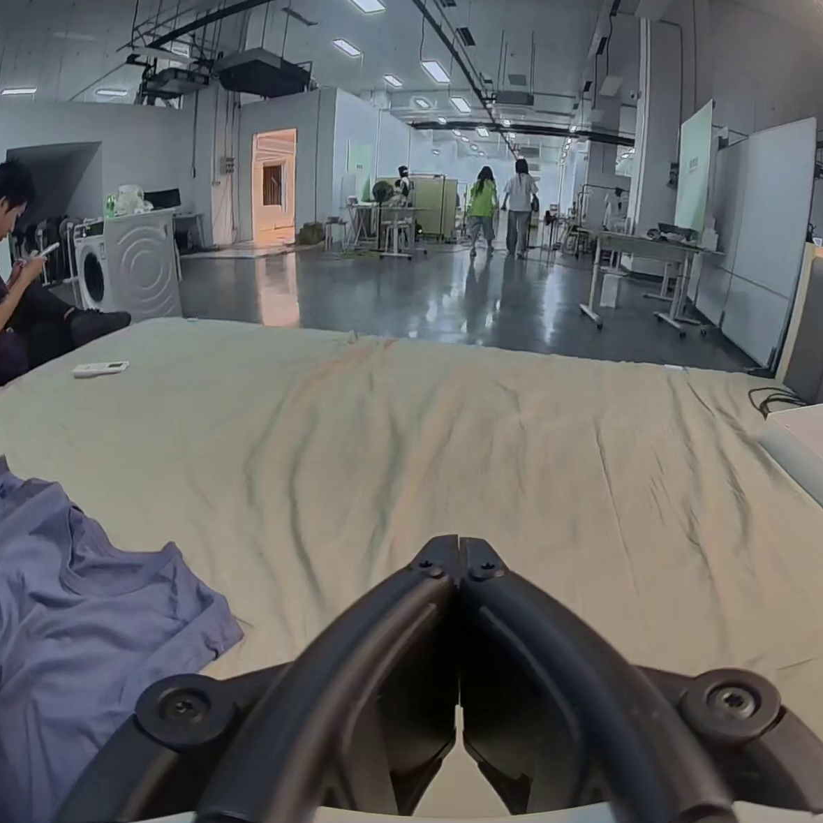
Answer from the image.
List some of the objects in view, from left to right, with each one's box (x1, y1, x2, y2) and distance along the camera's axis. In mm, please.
1. white washing machine: [75, 211, 182, 322]; 1952 mm
2. ceiling air conditioner: [212, 48, 311, 98]; 4857 mm
3. grey folding table: [579, 230, 720, 337]; 2869 mm
4. white board: [673, 101, 713, 234]; 3138 mm
5. white board: [697, 118, 816, 366]; 2270 mm

